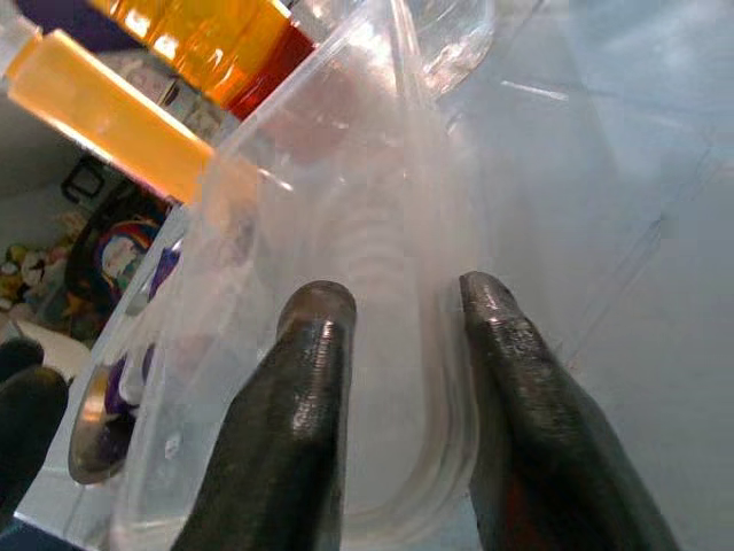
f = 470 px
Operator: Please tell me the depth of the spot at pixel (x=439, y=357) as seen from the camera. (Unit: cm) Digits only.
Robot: 8.9
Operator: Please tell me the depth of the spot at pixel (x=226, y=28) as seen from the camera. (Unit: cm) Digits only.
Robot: 22.4
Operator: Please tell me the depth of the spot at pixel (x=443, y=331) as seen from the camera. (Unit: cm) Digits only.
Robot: 9.1
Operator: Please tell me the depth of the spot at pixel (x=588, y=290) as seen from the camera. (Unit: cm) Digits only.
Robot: 11.3
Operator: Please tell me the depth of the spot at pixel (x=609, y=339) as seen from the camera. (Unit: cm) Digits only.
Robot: 10.3
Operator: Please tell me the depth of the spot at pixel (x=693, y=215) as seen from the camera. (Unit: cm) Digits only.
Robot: 10.6
